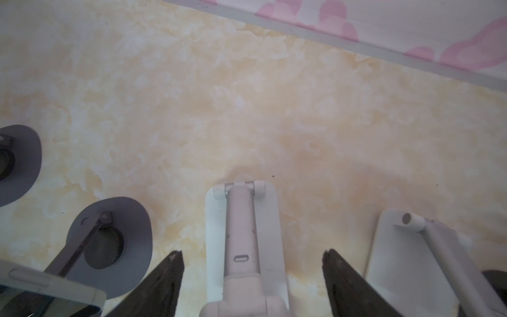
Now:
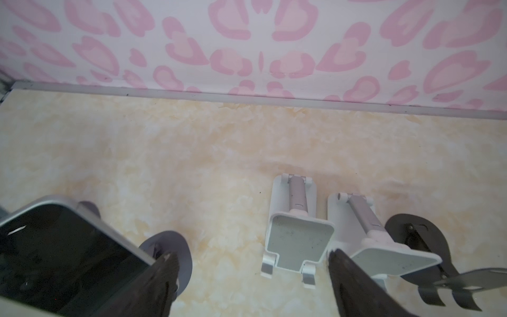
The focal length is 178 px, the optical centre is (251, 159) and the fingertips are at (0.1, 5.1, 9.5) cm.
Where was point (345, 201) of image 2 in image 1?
[418, 230]
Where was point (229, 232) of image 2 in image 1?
[214, 224]
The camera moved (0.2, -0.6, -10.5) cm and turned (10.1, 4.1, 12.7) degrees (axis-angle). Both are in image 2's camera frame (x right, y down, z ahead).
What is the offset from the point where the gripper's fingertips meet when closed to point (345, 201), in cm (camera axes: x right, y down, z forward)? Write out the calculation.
In image 1: (418, 230)
Lens distortion: small
With the camera's turn undone = (418, 230) rotated by (-10.1, -4.1, -12.7) degrees = (420, 224)
Parallax in x = 420 - 345 = 75 px
Pixels from centre = 420 - 251 = 169 px
Depth = (focal length × move right - pixels from centre × move ahead) / parallax = (178 × 0.2 - 169 × (-10.5)) / 75 = (35.6 - (-1774.5)) / 75 = 1810.1 / 75 = 24.1 cm
Right of the camera ≈ 12.8 cm
Down from the camera ≈ 5.3 cm
From the fingertips = (right, down, depth) - fingertips = (12.8, 5.3, 24.1) - (0.1, 5.1, 9.5) = (12.7, 0.2, 14.6) cm
Would closing now pinch that exact spot? no
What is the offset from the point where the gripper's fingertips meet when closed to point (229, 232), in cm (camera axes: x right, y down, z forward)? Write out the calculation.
In image 1: (214, 224)
Lens distortion: small
With the camera's turn undone = (214, 224) rotated by (-10.1, -4.1, -12.7) degrees = (217, 273)
Parallax in y = 273 - 232 = 41 px
Pixels from centre = 273 - 159 = 114 px
Depth = (focal length × move down - pixels from centre × move ahead) / parallax = (178 × (-0.6) - 114 × (-10.5)) / 41 = (-106.8 - (-1197)) / 41 = 1090.2 / 41 = 26.6 cm
Right of the camera ≈ -3.2 cm
Down from the camera ≈ 10.2 cm
From the fingertips = (right, down, depth) - fingertips = (-3.2, 10.2, 26.6) - (0.1, 5.1, 9.5) = (-3.3, 5.1, 17.1) cm
Would closing now pinch that exact spot? no
